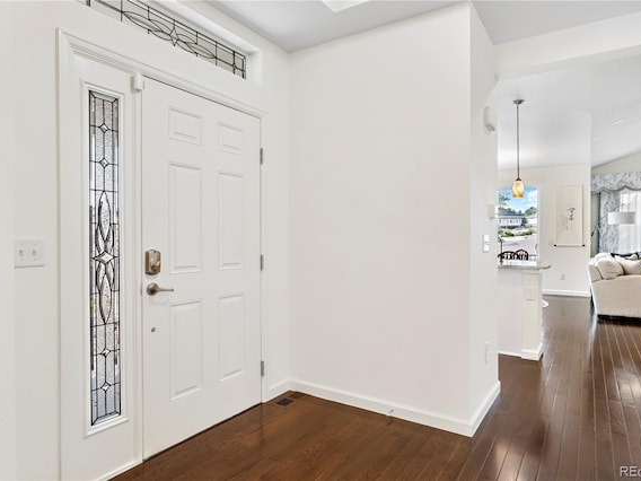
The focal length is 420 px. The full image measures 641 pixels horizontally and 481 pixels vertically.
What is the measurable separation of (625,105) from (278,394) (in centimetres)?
521

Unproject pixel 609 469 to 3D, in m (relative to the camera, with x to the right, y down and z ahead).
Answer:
(1.49, 1.17, 2.14)

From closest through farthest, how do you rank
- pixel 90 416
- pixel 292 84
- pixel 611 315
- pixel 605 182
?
pixel 90 416
pixel 292 84
pixel 611 315
pixel 605 182

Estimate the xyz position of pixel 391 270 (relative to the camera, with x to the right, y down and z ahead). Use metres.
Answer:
(0.48, 0.20, 2.87)

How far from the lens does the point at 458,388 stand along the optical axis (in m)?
2.60

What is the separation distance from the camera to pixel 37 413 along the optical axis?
1.86 m

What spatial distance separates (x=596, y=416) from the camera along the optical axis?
278 cm

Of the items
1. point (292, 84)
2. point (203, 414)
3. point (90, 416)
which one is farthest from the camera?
point (292, 84)

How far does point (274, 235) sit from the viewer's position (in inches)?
126

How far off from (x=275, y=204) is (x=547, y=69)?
7.20 ft

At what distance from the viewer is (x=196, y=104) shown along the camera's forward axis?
8.42ft

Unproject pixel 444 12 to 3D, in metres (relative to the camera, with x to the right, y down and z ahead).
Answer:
(0.77, -1.42, 2.63)

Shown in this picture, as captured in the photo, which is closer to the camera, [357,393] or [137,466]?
[137,466]

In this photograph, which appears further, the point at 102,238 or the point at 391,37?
the point at 391,37

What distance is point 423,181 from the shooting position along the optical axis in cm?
272

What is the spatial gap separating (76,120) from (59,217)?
0.45 metres

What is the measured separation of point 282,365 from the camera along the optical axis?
3275mm

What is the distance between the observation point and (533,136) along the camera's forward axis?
6.29 metres

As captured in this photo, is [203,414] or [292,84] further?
[292,84]

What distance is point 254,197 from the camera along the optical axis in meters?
2.98

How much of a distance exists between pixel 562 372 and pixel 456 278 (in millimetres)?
1934

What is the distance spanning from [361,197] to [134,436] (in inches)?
77.7

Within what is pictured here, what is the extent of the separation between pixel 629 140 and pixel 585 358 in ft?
17.3
